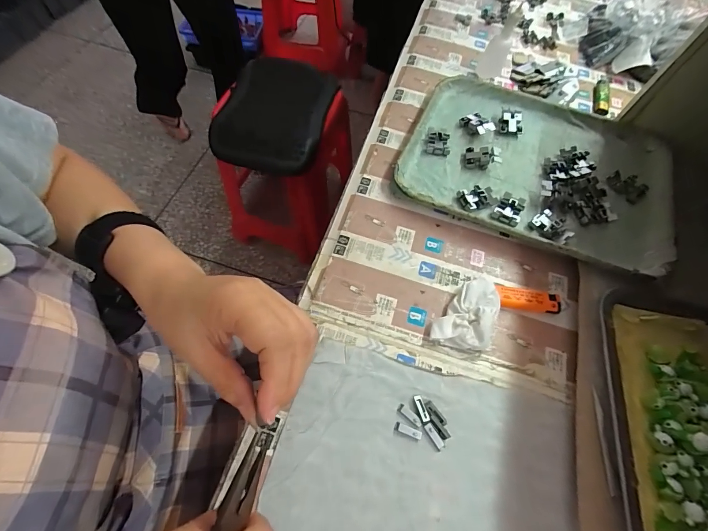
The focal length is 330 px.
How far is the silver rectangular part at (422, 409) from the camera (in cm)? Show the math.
Edge pixels: (415, 395), (426, 422)
Real size ≈ 2.9 cm
Size in the image = sqrt((426 - 415)^2 + (422 - 395)^2) = 29 px
Depth = focal length * real size / size in the image = 330 * 2.9 / 29 = 33.0 cm
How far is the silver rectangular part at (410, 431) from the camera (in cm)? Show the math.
Edge pixels: (395, 425), (421, 437)
Real size ≈ 2.7 cm
Size in the image = sqrt((421 - 395)^2 + (437 - 425)^2) = 29 px
Depth = focal length * real size / size in the image = 330 * 2.7 / 29 = 30.7 cm
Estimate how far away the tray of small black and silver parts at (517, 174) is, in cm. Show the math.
Edge pixels: (395, 163), (676, 253)
Real size ≈ 41.2 cm
Size in the image = sqrt((676 - 395)^2 + (253 - 163)^2) = 295 px
Depth = focal length * real size / size in the image = 330 * 41.2 / 295 = 46.1 cm
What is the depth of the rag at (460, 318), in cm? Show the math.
Edge pixels: (479, 276), (479, 351)
Real size ≈ 8.1 cm
Size in the image = 351 - 276 = 75 px
Depth = focal length * real size / size in the image = 330 * 8.1 / 75 = 35.6 cm
